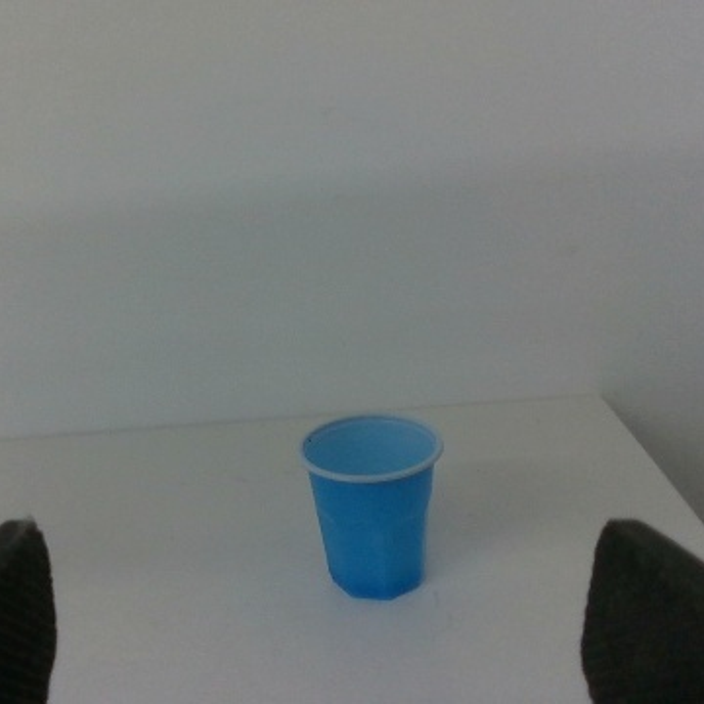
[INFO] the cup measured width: 54 millimetres.
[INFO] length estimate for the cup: 92 millimetres.
